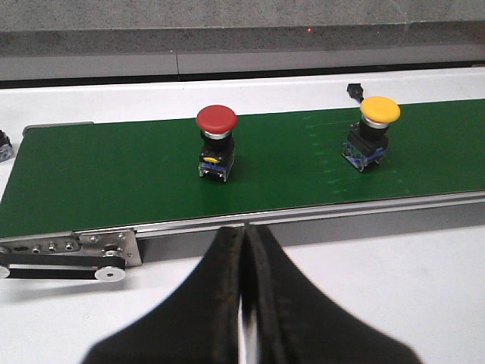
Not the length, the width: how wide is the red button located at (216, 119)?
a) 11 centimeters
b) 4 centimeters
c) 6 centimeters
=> b
